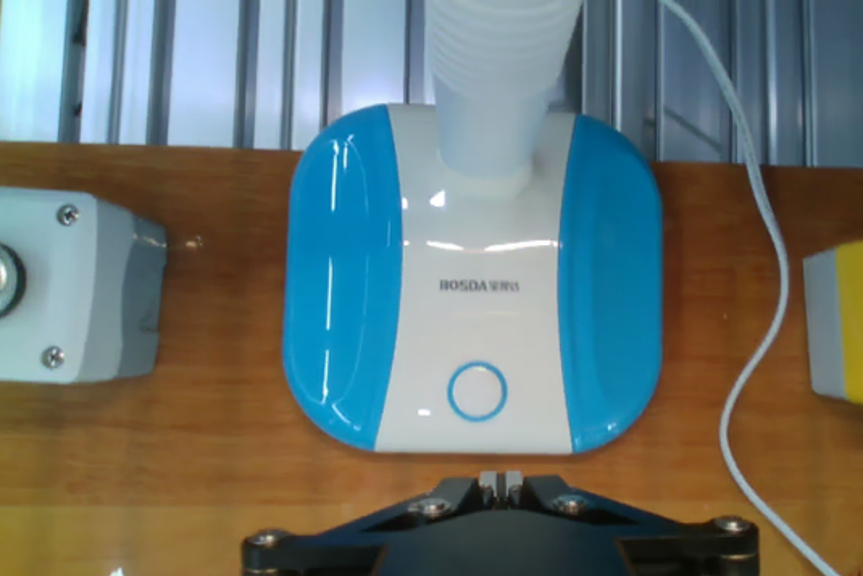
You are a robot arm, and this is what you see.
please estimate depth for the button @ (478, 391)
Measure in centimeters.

The button @ (478, 391) sits about 31.4 cm away.

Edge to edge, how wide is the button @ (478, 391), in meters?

It measures about 0.025 m.

